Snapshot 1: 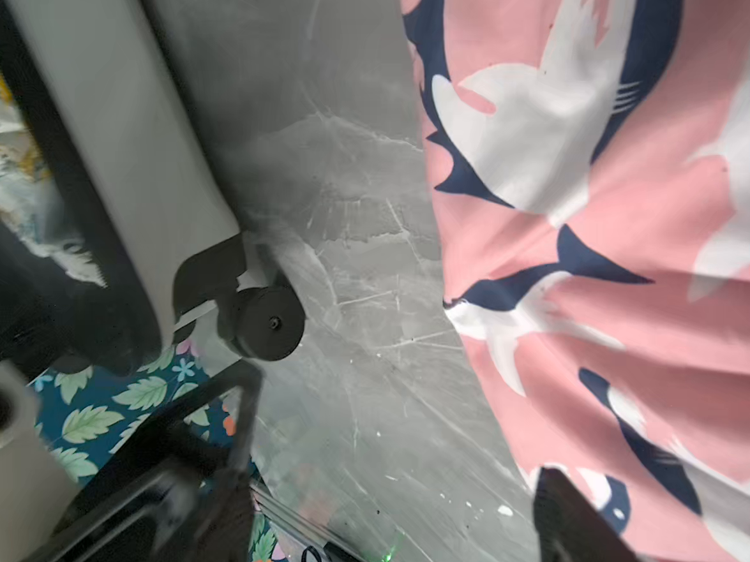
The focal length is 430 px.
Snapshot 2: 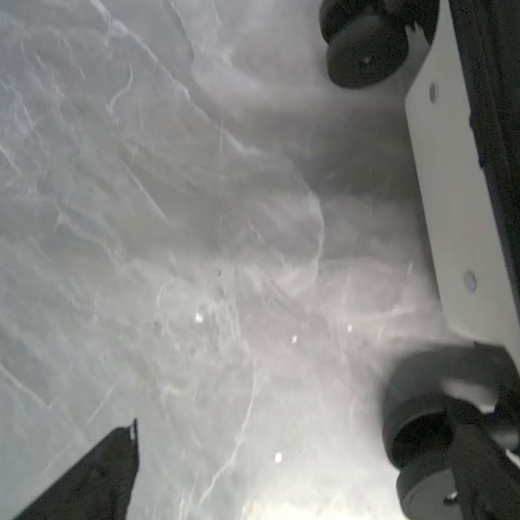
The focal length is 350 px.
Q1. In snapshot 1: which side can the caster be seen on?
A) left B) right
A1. A

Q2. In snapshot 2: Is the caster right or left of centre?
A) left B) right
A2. B

